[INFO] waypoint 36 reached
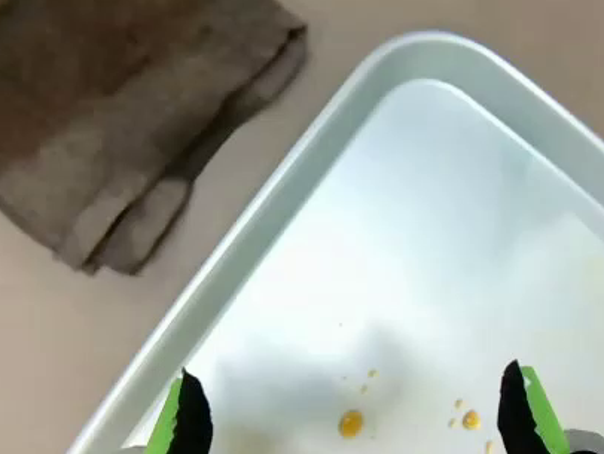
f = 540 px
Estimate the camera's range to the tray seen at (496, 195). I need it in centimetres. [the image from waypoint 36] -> 26.4 cm.
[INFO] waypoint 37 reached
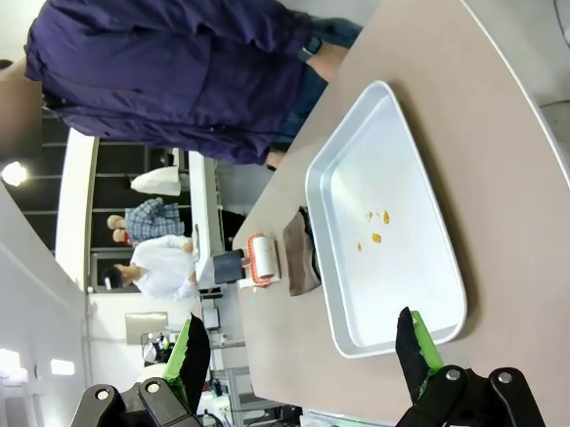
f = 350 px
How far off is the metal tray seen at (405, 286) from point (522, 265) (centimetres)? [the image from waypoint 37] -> 18.9 cm.
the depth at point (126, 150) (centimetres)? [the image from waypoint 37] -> 678.3 cm.
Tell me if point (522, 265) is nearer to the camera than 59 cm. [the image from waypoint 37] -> Yep.
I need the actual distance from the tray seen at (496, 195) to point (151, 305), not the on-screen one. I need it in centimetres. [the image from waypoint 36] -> 17.7 cm.
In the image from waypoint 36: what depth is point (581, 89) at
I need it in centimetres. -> 28.2 cm.
